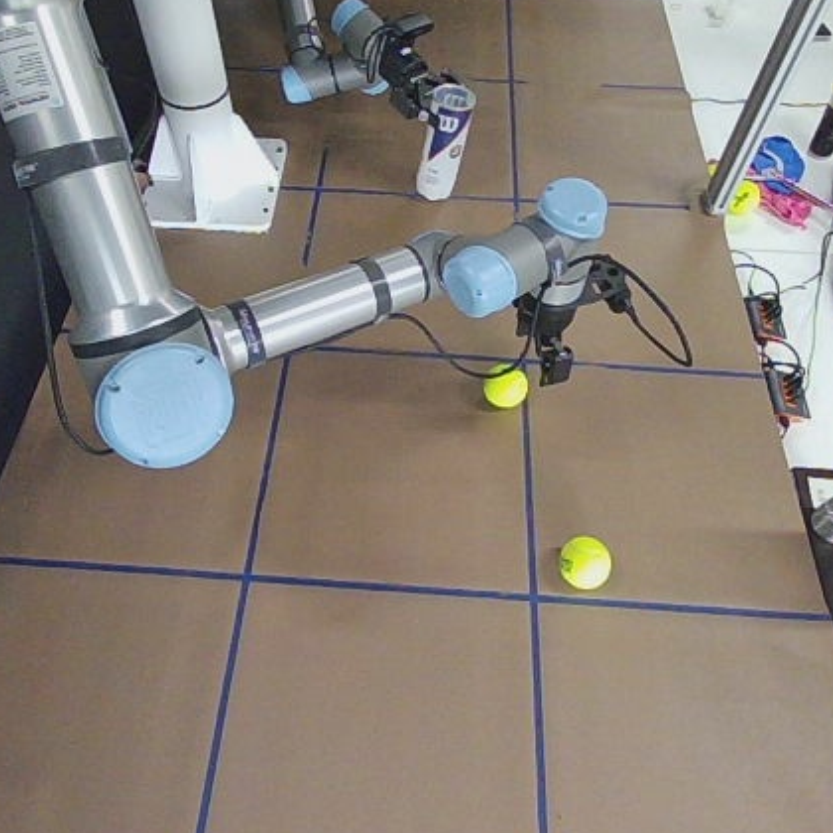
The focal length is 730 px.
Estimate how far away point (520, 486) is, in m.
1.099
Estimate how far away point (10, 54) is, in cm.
55.7
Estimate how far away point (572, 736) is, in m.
0.908
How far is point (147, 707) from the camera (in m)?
0.928
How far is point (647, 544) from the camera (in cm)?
105.3
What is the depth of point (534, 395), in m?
1.188
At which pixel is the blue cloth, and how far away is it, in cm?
(778, 161), 167.1 cm
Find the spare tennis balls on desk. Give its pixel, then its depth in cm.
(744, 201), 155.3 cm
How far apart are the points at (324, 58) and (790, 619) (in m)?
1.264
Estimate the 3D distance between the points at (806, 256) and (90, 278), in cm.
144.8
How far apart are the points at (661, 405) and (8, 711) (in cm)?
103.1
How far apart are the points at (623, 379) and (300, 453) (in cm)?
54.6
